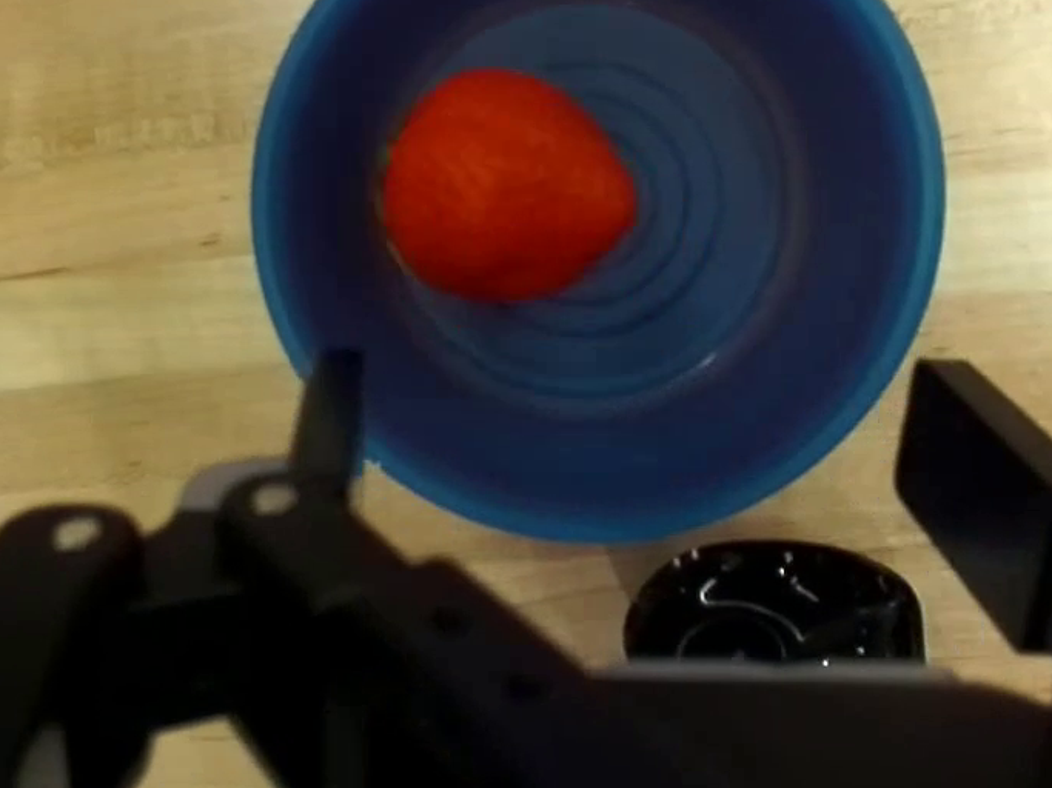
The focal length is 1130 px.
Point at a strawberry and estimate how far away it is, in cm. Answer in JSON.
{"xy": [507, 185], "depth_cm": 21.2}
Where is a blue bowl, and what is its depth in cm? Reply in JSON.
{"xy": [596, 416], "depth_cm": 24.3}
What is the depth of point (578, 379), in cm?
24.6
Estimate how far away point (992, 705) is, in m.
0.092
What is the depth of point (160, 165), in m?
0.276
